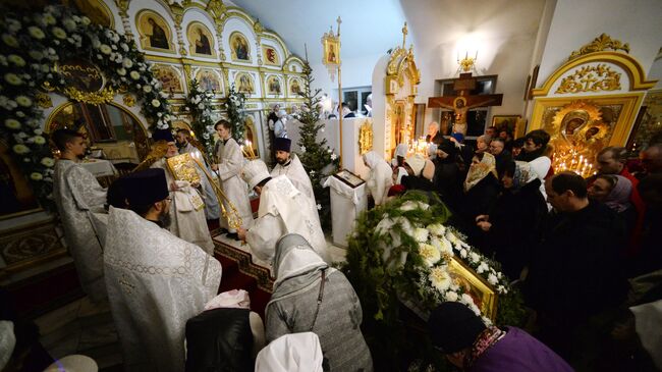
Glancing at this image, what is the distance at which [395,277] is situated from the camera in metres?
2.12

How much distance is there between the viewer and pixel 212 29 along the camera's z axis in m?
9.42

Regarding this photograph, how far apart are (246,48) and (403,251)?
12310 mm

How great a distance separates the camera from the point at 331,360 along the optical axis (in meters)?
1.63

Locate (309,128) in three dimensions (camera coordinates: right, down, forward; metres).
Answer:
(-0.51, -1.32, 5.24)

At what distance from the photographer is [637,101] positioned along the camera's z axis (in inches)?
189

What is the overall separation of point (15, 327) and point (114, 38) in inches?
262

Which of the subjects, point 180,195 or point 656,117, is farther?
point 656,117

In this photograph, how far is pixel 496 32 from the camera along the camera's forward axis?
792cm

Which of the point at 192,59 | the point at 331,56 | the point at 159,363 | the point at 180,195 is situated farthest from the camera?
the point at 192,59

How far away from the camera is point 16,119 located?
4250 mm

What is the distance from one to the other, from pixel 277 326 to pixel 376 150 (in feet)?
18.5

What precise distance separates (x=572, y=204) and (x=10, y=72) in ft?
28.8

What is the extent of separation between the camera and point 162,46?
26.2ft

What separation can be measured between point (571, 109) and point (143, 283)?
8.38 m

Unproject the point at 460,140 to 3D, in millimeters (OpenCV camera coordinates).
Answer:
(4478, -1580, 7805)

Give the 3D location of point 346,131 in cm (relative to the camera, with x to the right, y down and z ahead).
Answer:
(41, -140, 587)

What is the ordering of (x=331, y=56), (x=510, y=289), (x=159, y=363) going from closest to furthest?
1. (x=159, y=363)
2. (x=510, y=289)
3. (x=331, y=56)

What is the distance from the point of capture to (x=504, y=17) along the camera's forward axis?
24.7ft

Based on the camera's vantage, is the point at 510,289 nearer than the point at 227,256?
Yes

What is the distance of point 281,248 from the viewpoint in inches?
73.1

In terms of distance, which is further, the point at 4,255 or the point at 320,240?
the point at 4,255

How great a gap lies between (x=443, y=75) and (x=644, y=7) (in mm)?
5073
